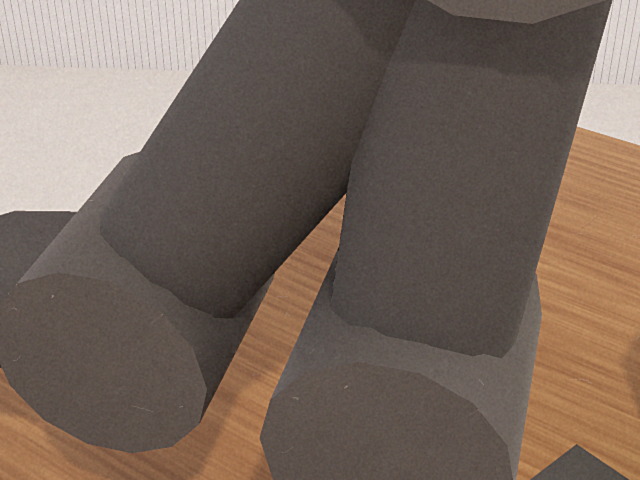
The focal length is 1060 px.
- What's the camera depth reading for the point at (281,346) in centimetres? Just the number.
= 72.2
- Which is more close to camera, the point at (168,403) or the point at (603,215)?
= point at (168,403)
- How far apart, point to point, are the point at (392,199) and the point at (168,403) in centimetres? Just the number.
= 15.7
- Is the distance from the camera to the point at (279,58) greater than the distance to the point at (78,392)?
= no
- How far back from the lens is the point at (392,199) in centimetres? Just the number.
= 37.2
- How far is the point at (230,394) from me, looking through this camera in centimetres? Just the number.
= 68.3
